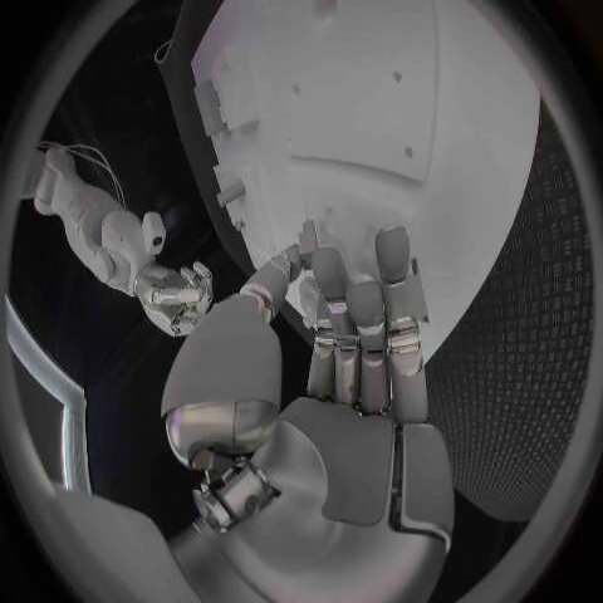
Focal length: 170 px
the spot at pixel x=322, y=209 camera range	13.5 centimetres.
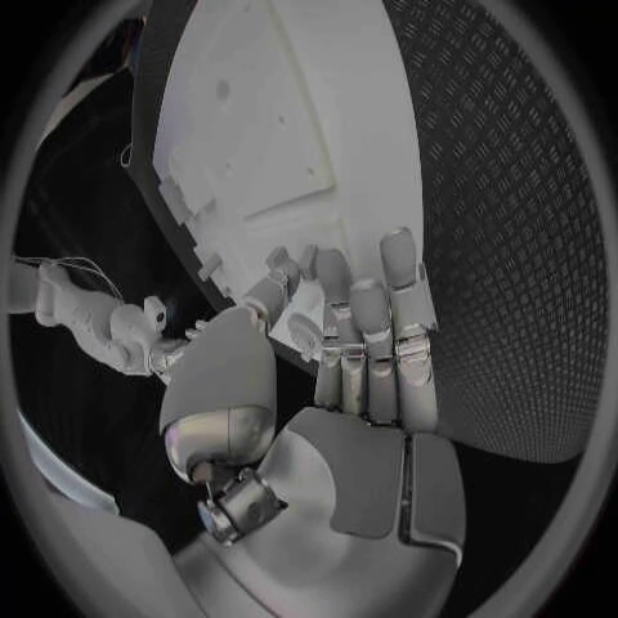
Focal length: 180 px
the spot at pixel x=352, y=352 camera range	10.3 centimetres.
